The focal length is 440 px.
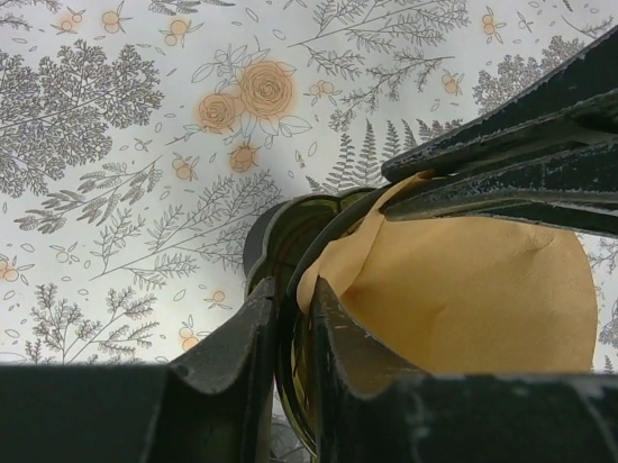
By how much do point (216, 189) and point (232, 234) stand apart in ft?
0.119

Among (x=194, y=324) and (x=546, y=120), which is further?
(x=194, y=324)

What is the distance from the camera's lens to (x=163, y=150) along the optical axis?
1.063 ft

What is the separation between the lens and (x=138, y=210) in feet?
1.059

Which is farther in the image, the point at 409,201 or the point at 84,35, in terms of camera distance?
the point at 84,35

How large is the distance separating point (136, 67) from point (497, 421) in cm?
34.5

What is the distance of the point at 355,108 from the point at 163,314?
21.9 cm

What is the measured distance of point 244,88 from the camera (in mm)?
333

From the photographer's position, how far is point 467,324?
6.42 inches

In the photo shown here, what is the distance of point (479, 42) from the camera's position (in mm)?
370

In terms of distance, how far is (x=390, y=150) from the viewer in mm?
359

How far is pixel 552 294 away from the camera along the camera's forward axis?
0.498ft

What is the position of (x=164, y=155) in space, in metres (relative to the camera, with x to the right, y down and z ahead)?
(-0.107, -0.056, 0.324)

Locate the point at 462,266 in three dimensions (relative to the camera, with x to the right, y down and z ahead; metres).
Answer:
(0.057, 0.013, 0.164)

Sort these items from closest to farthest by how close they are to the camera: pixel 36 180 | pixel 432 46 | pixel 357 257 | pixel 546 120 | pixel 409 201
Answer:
pixel 546 120, pixel 409 201, pixel 357 257, pixel 36 180, pixel 432 46

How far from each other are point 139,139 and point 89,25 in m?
0.088

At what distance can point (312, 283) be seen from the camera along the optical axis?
0.137 meters

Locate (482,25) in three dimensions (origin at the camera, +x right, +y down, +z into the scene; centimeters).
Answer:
(14.5, -17.3, 37.0)

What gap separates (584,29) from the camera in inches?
15.34

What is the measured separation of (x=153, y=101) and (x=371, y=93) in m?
0.168

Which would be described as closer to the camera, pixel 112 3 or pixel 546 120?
pixel 546 120

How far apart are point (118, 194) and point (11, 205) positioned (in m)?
0.073

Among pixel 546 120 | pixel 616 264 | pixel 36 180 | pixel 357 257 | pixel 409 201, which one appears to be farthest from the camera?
pixel 616 264
